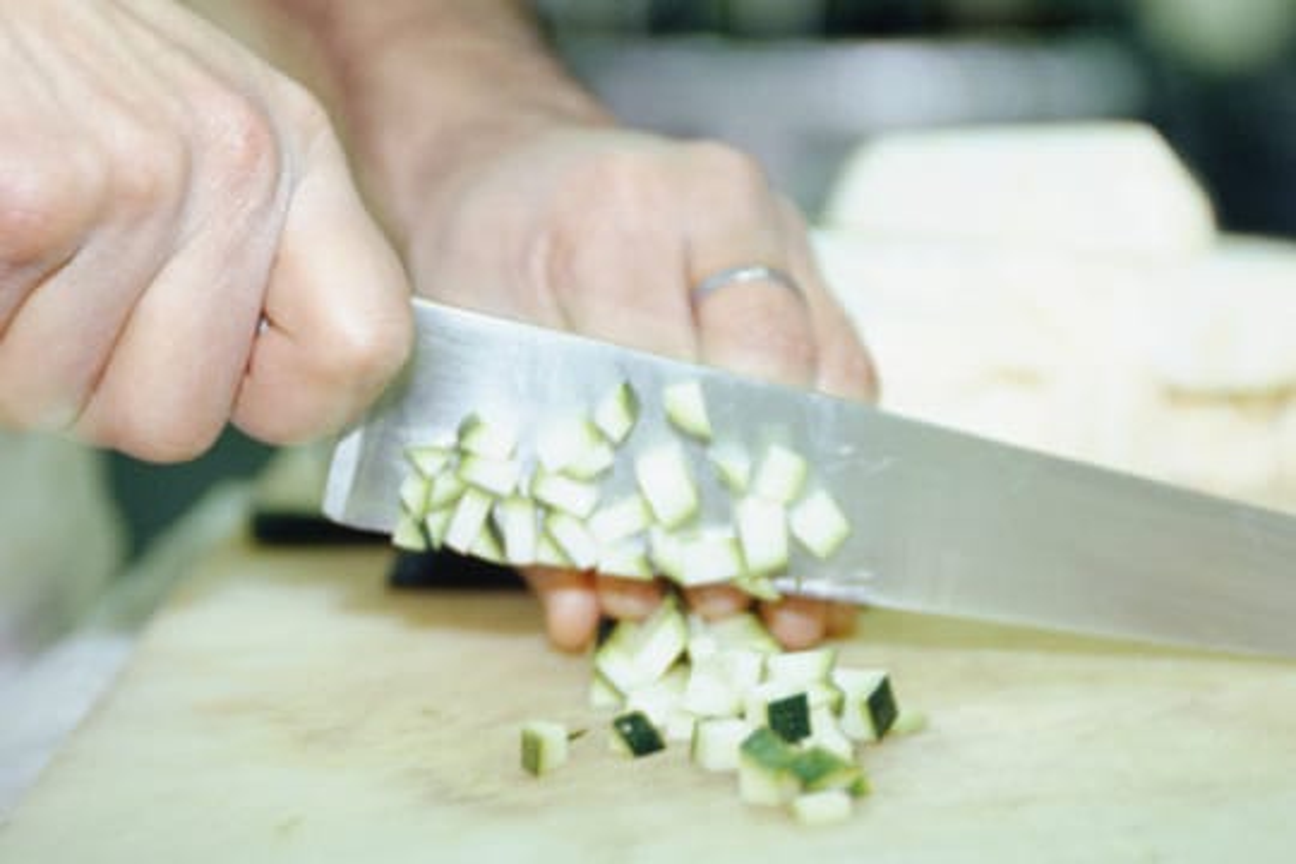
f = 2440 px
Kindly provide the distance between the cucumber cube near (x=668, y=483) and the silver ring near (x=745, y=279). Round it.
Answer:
approx. 6 centimeters
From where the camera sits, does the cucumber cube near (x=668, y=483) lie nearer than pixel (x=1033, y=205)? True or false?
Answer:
true
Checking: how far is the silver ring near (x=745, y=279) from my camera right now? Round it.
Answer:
approx. 50 centimeters
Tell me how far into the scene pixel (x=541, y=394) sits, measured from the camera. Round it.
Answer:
approx. 46 centimeters
